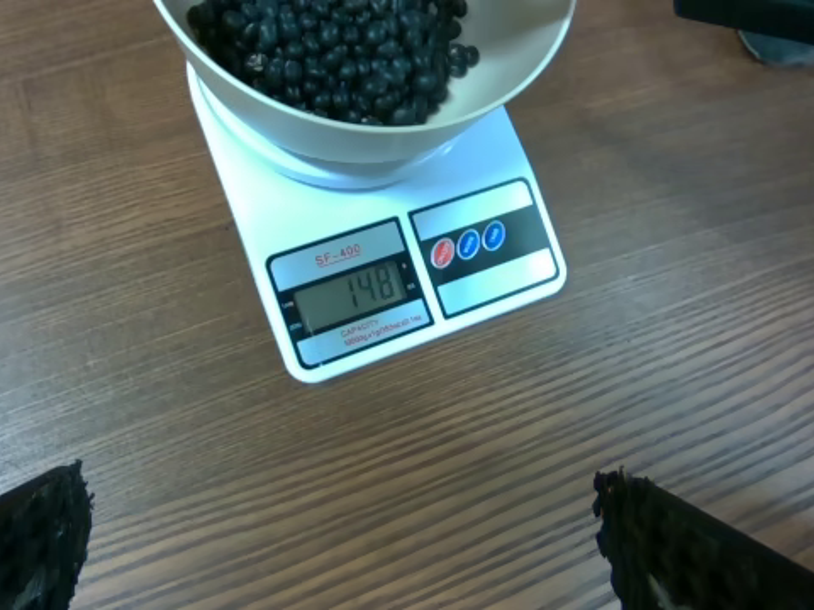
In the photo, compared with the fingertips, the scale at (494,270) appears higher.
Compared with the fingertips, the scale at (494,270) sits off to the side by 3 inches right.
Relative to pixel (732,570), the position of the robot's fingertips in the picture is higher.
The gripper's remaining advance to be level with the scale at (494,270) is 7 inches.
